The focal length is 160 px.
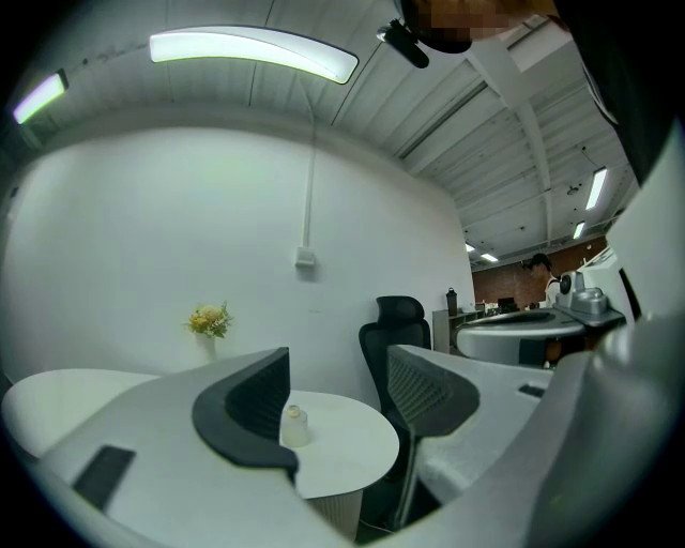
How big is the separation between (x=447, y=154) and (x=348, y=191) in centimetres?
138.7

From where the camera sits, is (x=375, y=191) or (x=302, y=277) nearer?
(x=302, y=277)

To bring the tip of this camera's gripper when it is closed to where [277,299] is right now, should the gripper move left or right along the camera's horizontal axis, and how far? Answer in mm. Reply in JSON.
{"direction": "left", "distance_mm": 290}

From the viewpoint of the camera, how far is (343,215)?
0.937 meters

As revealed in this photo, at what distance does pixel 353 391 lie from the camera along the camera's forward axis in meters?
0.732

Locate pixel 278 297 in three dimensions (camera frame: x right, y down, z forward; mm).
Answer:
(-278, 111, 690)

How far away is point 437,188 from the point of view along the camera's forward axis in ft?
5.502

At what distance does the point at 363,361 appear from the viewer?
79.4cm

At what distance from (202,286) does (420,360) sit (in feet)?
2.573

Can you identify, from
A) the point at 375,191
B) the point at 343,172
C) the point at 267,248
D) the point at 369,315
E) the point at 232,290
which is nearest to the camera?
the point at 232,290

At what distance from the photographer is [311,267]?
2.583 ft

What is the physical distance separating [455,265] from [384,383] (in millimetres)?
1373

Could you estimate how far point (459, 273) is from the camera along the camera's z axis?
145.7 centimetres

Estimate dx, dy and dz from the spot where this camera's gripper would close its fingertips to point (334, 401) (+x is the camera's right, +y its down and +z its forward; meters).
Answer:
(-0.031, 0.412, 0.374)

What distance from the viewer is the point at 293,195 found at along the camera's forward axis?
2.702ft

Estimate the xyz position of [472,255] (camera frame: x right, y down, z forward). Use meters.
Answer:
(3.684, -0.478, 3.755)

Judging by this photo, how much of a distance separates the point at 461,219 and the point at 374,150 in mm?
2300

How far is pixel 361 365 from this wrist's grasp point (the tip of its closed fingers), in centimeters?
81.4

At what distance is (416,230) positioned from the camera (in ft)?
4.073

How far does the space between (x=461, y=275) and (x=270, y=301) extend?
1.789 m

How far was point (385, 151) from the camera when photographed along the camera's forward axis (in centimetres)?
135.5

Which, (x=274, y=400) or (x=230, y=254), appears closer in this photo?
(x=274, y=400)

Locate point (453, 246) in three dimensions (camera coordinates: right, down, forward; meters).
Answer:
(1.201, -0.274, 1.504)

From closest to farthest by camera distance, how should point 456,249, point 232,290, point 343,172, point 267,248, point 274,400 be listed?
point 274,400
point 232,290
point 267,248
point 343,172
point 456,249

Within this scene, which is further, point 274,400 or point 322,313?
point 322,313

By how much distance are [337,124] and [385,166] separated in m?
0.579

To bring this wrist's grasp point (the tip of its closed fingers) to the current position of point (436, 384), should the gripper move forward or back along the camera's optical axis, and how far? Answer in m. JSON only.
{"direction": "back", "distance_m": 0.056}
